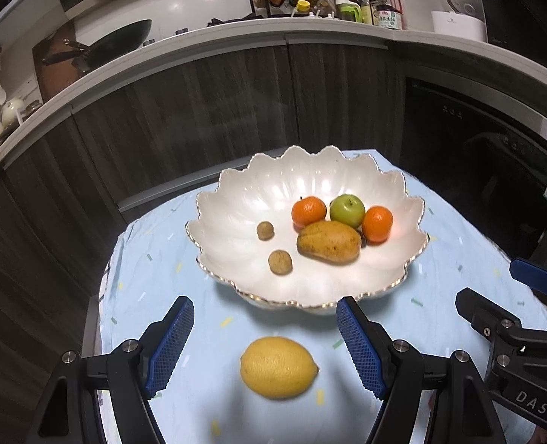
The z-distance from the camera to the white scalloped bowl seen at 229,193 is 334 mm.
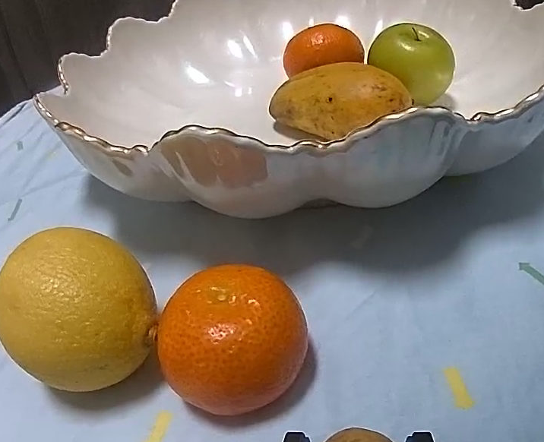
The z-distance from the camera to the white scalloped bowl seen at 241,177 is 147 mm.
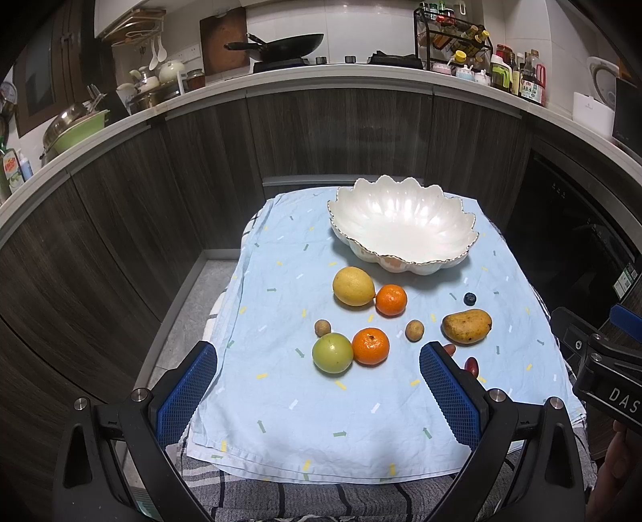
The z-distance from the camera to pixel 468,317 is 291 mm.
